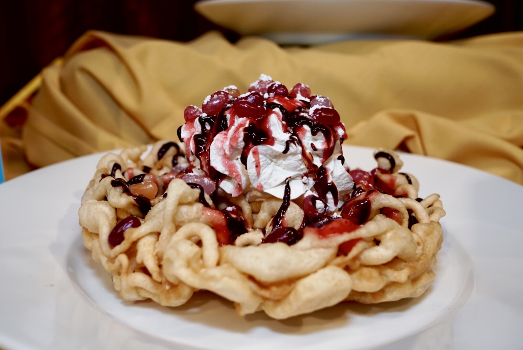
Measured point to point, the funnel cake at <259, 217> and the whipped cream mound at <269, 142> are 3.8 cm apart.
At full length, the whipped cream mound measures close to 8.3 cm.
Taking its longest dimension, the funnel cake measures about 17.1 cm.
